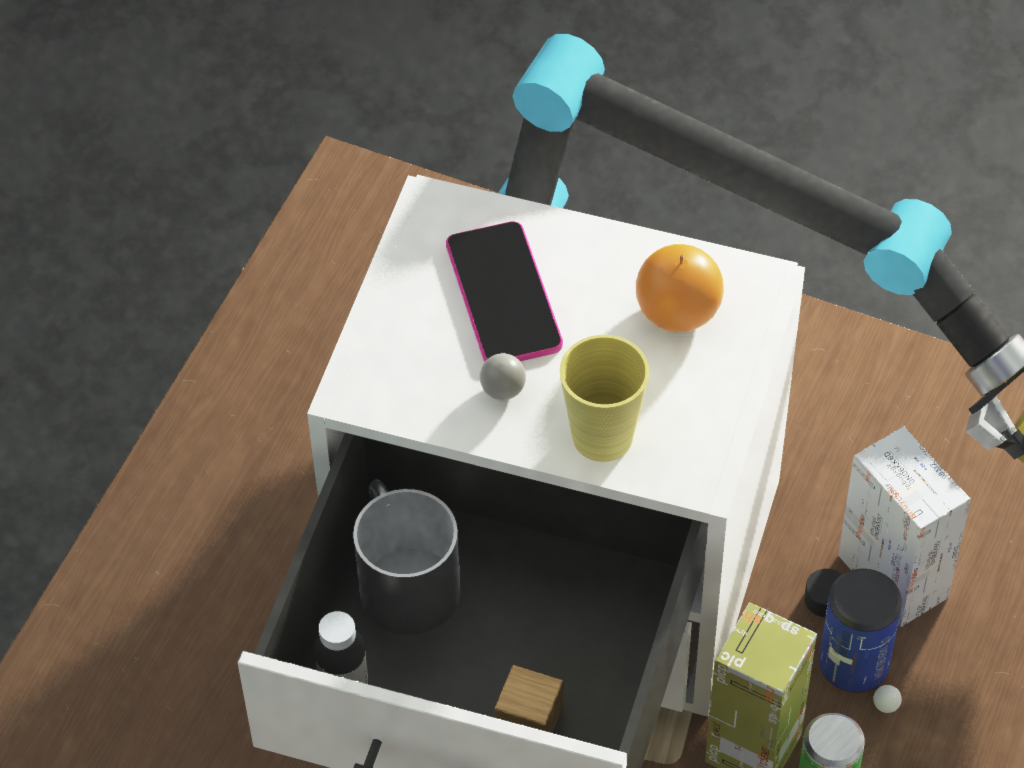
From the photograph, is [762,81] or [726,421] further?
[762,81]

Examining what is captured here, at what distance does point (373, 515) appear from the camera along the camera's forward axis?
94.63 inches

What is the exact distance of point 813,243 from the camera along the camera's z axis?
4.08 metres

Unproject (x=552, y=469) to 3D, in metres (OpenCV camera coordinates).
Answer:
(0.034, 0.072, 2.330)

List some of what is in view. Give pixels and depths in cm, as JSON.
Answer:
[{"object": "cup", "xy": [603, 394], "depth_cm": 234.2}, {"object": "mug", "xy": [407, 560], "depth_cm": 246.4}]

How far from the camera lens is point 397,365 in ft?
7.85

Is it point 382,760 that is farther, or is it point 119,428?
point 119,428

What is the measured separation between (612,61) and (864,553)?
5.925 ft

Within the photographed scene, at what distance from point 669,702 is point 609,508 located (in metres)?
0.24

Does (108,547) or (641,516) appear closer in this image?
(641,516)

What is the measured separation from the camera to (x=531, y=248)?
246.6cm

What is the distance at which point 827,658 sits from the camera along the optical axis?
101.25 inches

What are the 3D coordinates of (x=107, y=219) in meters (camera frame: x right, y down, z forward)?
(-0.603, -0.245, 4.126)

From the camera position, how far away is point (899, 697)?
2.57 m

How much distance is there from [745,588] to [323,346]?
1.679 feet

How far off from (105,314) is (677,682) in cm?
171.6

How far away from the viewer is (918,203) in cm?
255.4

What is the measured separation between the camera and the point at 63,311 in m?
4.03
